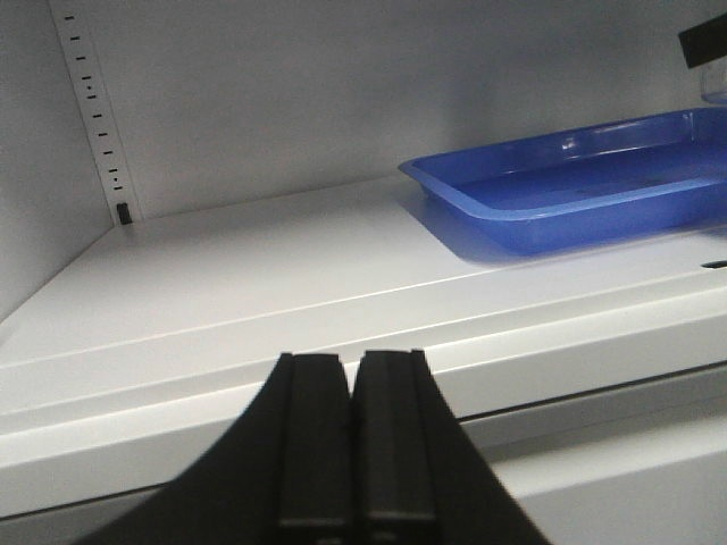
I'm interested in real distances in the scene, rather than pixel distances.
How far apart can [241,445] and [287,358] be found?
0.096 ft

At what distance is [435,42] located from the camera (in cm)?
63.3

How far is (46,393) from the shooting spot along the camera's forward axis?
0.262m

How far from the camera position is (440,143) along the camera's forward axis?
0.666 metres

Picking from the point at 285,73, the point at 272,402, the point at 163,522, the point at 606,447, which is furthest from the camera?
the point at 285,73

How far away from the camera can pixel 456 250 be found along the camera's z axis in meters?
0.360

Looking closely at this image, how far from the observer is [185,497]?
0.069 metres

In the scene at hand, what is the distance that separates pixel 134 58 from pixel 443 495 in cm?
61.5

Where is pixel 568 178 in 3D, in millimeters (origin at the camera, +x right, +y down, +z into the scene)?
(191, -59, 495)

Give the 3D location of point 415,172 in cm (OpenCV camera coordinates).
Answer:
(5.4, -6.3, 47.6)

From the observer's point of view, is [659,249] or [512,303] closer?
[512,303]

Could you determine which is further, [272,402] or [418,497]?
[272,402]

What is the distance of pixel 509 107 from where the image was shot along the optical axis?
0.667 m

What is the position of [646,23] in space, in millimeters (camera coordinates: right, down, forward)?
(347, -262, 665)

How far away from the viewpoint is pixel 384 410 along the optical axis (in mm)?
90

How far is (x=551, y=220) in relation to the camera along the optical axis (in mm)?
306

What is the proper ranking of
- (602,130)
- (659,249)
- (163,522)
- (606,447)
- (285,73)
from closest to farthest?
(163,522), (606,447), (659,249), (602,130), (285,73)

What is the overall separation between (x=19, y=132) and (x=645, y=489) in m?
0.492

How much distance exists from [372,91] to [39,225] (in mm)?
367

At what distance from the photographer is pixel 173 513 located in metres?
0.066

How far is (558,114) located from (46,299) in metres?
0.576

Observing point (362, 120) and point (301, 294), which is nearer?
point (301, 294)

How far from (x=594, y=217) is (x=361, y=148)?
380mm
